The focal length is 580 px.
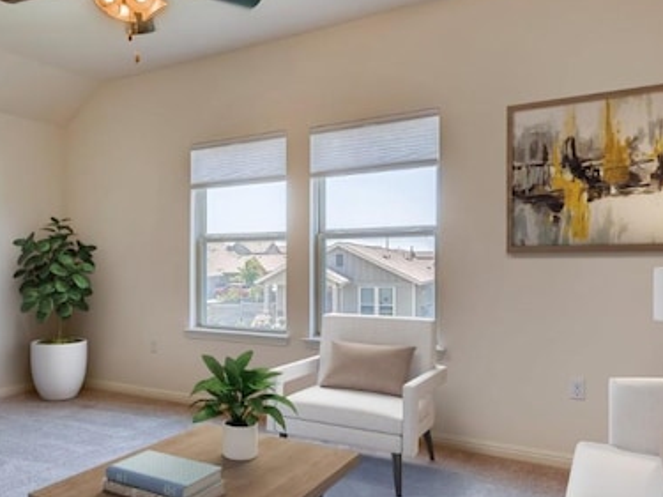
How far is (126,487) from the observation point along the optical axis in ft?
5.87

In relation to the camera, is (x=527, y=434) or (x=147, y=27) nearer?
(x=147, y=27)

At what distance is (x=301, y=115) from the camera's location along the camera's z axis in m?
4.42

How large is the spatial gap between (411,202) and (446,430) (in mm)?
1547

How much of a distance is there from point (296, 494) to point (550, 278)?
236 cm

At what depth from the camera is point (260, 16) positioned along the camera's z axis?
4.04 metres

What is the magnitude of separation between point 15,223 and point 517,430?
175 inches

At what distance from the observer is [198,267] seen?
16.1 feet

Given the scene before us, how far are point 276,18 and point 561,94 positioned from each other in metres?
1.91

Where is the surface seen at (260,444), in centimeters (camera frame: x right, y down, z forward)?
(-30, 83, 239)

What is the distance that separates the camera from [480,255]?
3.85 m

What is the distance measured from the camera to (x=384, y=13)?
414cm

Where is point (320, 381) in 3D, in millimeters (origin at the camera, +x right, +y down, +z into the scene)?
(-79, 840, 3643)

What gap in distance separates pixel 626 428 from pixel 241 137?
329cm

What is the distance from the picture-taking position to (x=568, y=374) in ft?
11.9

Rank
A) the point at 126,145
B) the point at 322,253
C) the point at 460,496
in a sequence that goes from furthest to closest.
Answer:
the point at 126,145
the point at 322,253
the point at 460,496

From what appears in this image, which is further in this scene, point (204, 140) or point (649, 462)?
point (204, 140)

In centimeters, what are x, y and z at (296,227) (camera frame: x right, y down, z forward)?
(-29, -16, 442)

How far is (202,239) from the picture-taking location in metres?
4.91

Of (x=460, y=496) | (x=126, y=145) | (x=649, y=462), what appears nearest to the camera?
(x=649, y=462)

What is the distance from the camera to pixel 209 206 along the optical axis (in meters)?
4.92

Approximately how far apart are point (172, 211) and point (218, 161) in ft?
2.06
